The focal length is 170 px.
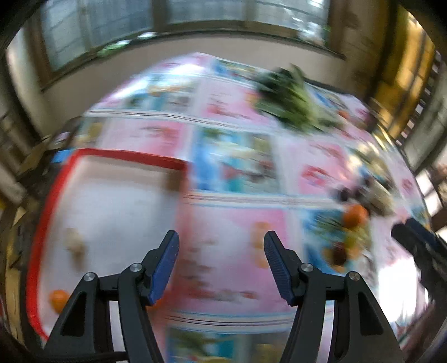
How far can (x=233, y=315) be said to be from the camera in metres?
0.129

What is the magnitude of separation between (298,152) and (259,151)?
0.206 feet

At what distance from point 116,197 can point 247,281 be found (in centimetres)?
17.7

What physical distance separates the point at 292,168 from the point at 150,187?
0.187m

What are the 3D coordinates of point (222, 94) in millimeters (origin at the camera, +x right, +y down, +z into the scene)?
(1, -180, 294)

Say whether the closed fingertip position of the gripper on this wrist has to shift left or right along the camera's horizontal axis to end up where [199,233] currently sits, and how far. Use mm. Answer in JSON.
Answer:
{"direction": "left", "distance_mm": 22}

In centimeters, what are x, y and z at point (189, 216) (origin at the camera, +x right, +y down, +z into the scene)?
(-3.5, 3.1, 18.4)

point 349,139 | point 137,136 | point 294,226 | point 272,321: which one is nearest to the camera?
point 272,321

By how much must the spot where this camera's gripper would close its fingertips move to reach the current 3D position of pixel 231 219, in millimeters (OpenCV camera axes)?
(11, -2, 53)

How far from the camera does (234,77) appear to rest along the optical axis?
0.328 m

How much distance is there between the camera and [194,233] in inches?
6.85

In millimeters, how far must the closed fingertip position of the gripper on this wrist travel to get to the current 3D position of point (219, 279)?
56

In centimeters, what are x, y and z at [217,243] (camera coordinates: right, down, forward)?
(-0.4, 5.6, 16.9)

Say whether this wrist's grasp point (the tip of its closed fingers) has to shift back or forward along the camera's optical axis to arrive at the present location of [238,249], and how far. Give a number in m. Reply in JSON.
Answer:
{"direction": "forward", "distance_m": 0.035}

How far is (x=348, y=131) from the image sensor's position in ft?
0.950

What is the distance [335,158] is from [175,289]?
294 mm

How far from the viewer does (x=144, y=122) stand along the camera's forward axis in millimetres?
241

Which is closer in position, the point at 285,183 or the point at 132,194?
the point at 132,194

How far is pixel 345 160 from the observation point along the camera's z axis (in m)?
0.238

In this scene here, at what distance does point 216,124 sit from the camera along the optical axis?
0.866ft

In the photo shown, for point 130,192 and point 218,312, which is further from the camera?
point 130,192

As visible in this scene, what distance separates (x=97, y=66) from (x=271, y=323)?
4.983ft

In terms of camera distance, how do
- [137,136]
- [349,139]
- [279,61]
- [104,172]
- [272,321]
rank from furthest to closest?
[279,61], [349,139], [137,136], [104,172], [272,321]

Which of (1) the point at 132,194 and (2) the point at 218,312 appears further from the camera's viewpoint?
(1) the point at 132,194

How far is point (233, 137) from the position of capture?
253 mm

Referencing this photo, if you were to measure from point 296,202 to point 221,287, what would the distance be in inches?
5.09

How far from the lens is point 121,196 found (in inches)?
7.30
